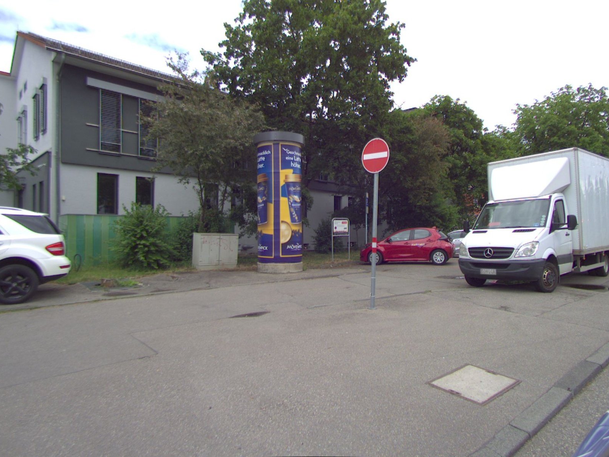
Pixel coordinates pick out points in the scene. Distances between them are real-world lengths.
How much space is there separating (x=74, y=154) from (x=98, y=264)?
499 centimetres

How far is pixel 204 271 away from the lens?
11083 mm

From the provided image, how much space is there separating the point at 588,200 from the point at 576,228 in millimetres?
796

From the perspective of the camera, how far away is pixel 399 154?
1781 centimetres

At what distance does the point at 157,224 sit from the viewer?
39.1 ft

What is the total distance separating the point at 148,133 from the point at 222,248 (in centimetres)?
435

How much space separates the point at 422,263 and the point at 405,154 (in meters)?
6.04

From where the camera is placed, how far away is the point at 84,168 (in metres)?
15.1

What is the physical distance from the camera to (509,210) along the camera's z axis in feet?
34.5

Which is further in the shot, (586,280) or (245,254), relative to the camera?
(245,254)

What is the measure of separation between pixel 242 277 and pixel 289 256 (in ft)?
5.59

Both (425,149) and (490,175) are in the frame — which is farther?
(425,149)

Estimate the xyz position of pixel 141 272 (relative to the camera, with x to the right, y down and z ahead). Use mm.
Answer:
(-4677, 1214, 11055)

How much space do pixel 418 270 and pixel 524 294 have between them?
501cm

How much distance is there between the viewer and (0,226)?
23.9 ft

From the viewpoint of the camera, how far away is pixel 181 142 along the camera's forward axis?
11394mm

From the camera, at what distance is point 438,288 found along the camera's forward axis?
347 inches

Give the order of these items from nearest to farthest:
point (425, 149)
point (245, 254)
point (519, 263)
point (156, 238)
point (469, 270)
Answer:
point (519, 263) → point (469, 270) → point (156, 238) → point (425, 149) → point (245, 254)

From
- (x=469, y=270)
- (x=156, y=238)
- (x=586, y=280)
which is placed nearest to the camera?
(x=469, y=270)

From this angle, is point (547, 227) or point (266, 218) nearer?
point (547, 227)

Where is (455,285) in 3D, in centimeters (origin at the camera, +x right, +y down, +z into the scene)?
(381, 138, 941)

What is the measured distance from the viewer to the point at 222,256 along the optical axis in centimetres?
1292

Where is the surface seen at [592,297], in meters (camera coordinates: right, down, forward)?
(5.86, 1.34, 7.53)
